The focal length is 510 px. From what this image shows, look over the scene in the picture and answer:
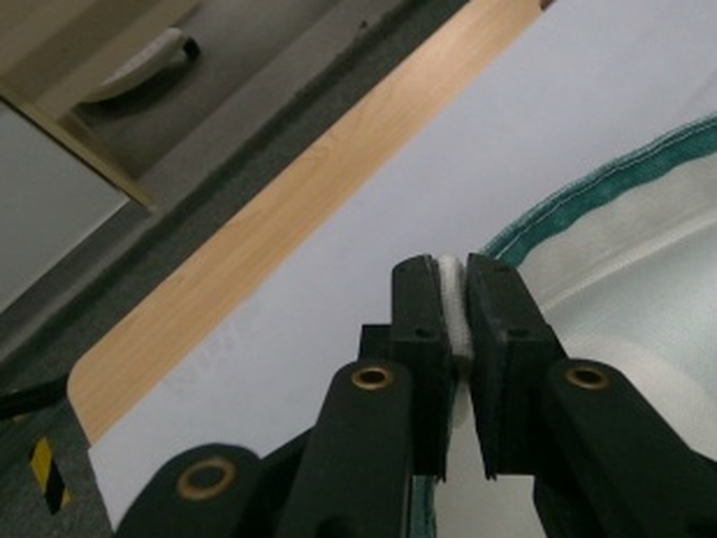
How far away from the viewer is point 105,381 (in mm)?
415

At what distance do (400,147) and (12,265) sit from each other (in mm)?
1237

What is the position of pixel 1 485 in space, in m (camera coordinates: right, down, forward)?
(-0.781, 0.477, 1.168)

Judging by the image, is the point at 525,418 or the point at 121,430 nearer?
the point at 525,418

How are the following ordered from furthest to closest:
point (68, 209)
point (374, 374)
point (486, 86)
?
point (68, 209) > point (486, 86) > point (374, 374)

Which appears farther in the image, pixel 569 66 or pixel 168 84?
pixel 168 84

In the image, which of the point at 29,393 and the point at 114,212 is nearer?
the point at 29,393

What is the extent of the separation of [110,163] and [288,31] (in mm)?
685

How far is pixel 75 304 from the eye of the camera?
4.498 ft

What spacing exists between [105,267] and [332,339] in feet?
4.042

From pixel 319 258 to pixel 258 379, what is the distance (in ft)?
0.312

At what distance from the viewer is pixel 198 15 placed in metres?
1.829

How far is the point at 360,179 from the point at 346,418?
37.1cm

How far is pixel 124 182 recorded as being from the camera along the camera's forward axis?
4.437ft

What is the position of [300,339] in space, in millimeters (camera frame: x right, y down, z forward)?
(-39, 48, 348)

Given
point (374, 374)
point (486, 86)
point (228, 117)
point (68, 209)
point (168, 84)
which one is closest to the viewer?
point (374, 374)

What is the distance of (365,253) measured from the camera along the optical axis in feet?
1.190

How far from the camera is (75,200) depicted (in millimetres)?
1291

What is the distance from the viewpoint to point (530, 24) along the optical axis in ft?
1.358

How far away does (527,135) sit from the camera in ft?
1.183

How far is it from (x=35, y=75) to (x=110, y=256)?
1.523 ft

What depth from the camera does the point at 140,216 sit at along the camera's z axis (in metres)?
1.409

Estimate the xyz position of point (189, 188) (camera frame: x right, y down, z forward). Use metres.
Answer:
(-0.455, -0.217, 1.404)
